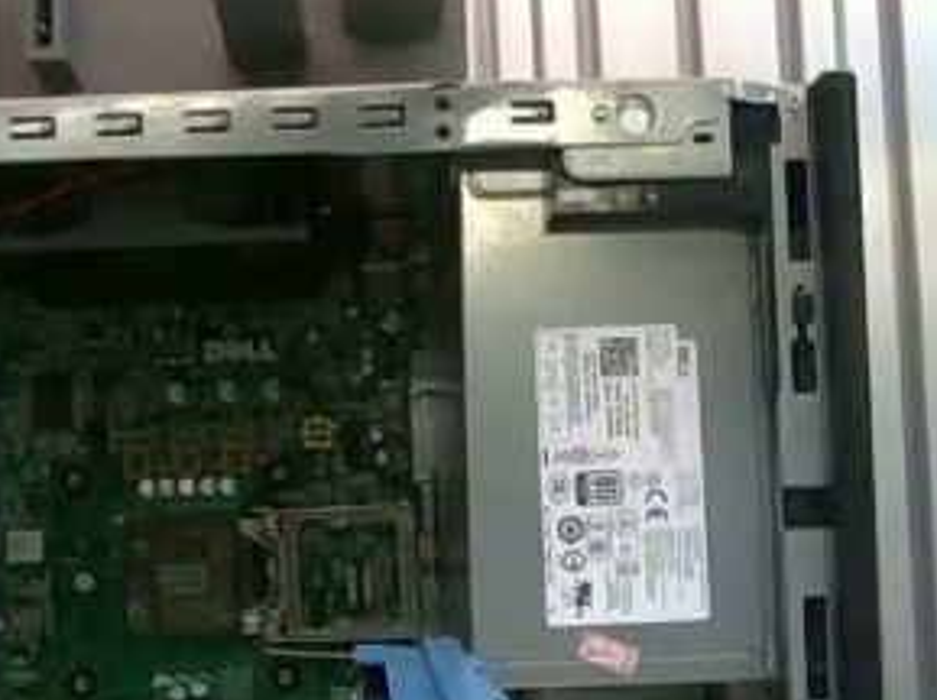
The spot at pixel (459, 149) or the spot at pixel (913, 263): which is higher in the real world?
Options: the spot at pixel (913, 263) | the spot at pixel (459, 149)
the spot at pixel (459, 149)

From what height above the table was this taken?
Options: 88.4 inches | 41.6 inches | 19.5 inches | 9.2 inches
19.5 inches

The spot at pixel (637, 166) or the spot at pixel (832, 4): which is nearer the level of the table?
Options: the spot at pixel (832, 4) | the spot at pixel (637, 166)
the spot at pixel (832, 4)

